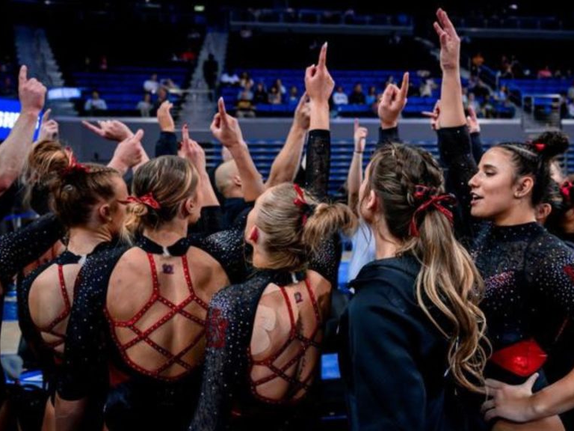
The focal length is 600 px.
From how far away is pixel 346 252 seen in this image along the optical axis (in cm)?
922

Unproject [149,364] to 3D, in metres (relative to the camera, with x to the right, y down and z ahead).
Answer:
(-0.42, 0.46, 1.86)

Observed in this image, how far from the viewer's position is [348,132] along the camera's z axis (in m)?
11.8

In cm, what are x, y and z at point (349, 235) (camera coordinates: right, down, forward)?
(20, 6, 190)

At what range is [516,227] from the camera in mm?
1803

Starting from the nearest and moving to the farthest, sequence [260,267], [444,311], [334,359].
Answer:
[444,311] → [260,267] → [334,359]

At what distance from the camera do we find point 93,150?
11074mm

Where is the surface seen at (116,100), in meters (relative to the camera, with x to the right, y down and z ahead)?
(-3.41, -2.30, 12.21)

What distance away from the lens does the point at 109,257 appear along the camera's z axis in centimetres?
187

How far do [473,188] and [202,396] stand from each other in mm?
1029

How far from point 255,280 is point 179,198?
0.39 metres

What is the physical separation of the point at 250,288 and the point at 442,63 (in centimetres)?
106

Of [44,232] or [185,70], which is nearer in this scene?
[44,232]

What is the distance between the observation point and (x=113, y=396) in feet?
6.14

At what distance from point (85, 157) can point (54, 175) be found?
935cm

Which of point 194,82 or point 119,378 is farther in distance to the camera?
point 194,82

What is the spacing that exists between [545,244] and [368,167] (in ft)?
1.88

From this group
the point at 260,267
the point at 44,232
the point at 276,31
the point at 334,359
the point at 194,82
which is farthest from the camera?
the point at 276,31

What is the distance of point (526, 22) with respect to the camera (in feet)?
59.9

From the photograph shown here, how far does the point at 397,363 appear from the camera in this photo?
1382 mm

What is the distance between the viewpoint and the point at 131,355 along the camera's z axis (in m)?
1.86

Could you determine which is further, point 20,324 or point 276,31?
point 276,31

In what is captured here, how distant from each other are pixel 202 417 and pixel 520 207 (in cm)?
112
